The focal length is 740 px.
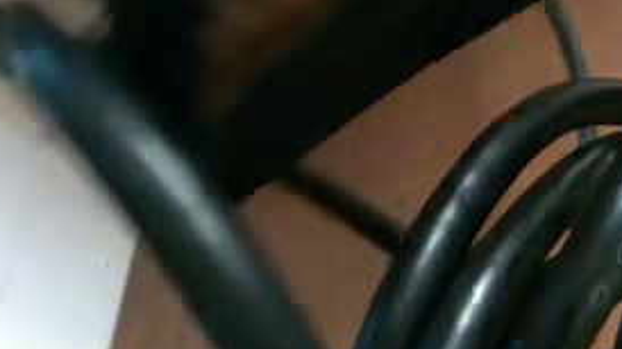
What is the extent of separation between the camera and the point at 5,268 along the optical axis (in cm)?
69.1

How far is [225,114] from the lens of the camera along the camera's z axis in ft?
0.29

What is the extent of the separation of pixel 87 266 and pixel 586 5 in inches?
21.05

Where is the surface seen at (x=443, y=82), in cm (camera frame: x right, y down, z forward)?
(12.1, -8.2, 66.5)

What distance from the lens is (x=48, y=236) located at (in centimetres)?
74.3

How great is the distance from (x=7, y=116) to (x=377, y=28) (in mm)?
742

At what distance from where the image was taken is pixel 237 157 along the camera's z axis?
3.64 inches

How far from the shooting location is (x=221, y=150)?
0.301 feet

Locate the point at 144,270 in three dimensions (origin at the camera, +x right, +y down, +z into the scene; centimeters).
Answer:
(-17.1, 10.2, 78.7)

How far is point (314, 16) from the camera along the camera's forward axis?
8.4 centimetres

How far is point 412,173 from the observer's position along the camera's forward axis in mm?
621

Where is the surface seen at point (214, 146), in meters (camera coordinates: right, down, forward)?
(-0.011, -0.003, 0.091)

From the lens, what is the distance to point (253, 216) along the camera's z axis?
2.394ft

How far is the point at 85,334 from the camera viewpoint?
73.0 cm
